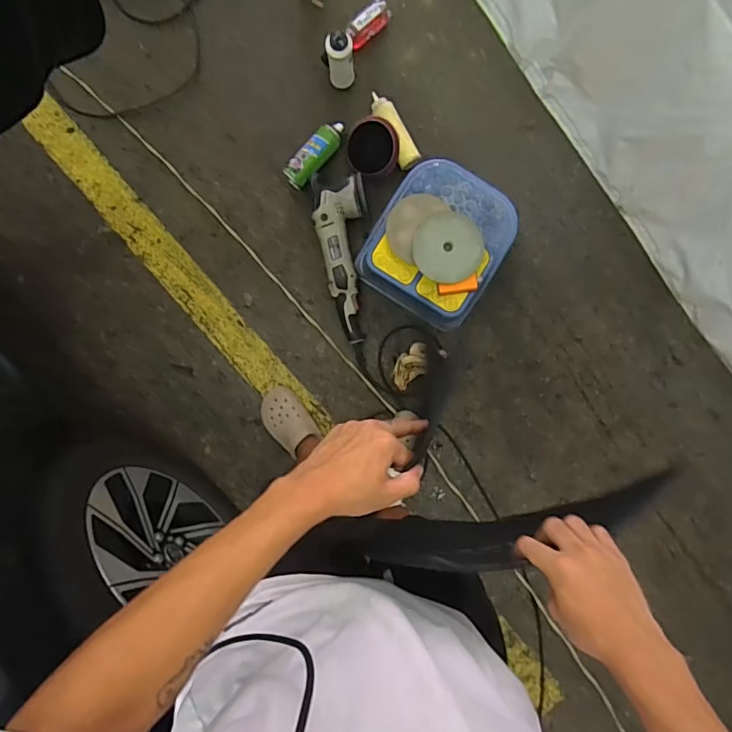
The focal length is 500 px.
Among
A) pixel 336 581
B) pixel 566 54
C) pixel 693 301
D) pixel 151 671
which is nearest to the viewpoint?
pixel 151 671

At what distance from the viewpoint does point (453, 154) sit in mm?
1271

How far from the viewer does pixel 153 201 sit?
4.174ft

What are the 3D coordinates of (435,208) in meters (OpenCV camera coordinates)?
(0.145, -0.328, 1.038)

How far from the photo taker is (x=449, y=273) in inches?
40.01

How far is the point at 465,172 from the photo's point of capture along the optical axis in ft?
3.76

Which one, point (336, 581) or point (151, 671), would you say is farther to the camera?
point (336, 581)

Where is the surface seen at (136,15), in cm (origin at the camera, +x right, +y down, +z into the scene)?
(-57.7, -87.9, 125.0)

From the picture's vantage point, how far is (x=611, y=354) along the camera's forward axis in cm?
127.9

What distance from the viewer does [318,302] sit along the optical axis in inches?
50.87

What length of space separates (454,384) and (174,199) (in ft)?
2.83

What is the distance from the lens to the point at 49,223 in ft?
4.37

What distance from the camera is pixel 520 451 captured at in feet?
4.29

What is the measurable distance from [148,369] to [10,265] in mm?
440

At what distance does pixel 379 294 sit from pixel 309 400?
1.089ft

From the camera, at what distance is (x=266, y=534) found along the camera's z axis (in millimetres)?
410

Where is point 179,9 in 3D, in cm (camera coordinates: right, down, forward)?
(-46.5, -88.7, 123.9)

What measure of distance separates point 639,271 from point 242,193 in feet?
3.33

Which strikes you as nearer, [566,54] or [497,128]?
[566,54]

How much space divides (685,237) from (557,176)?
45.4 cm

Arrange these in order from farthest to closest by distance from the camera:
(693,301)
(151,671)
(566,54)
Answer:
(693,301) > (566,54) > (151,671)

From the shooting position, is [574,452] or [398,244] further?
[574,452]

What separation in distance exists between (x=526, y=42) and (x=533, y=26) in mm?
39
